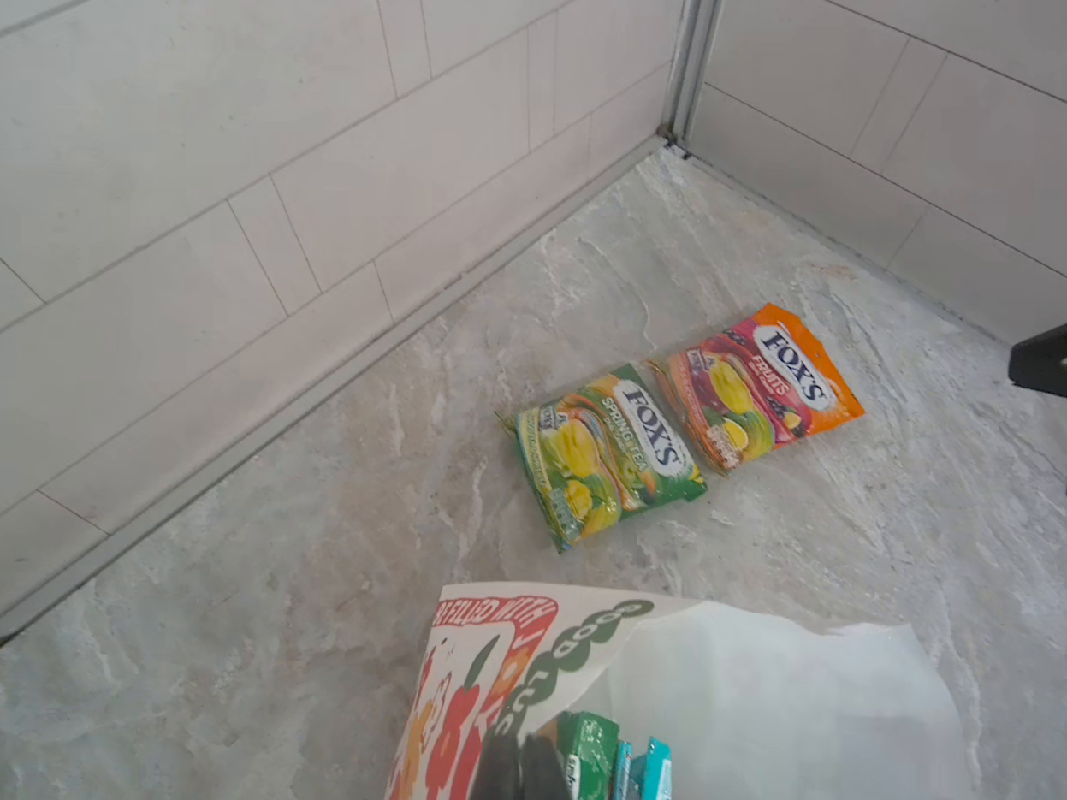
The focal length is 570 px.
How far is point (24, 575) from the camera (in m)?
0.49
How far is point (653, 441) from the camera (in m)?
0.51
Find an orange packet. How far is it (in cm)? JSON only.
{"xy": [755, 388], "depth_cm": 51.7}
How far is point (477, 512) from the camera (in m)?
0.51
